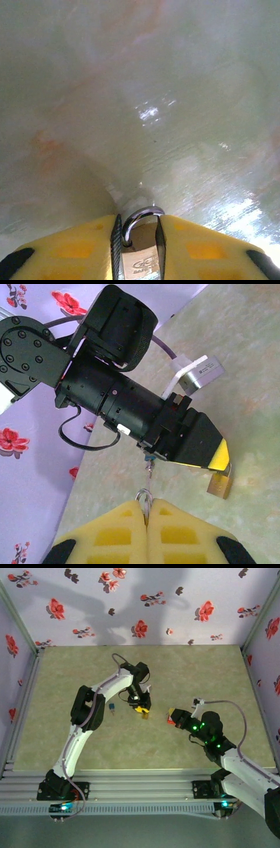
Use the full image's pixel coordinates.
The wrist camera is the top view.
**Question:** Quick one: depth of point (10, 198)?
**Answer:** Roughly 70 mm.

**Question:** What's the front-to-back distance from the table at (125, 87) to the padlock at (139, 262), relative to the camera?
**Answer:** Roughly 37 mm.

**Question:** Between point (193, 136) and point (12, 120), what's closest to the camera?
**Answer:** Point (12, 120).

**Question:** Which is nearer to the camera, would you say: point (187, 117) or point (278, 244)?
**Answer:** Point (187, 117).

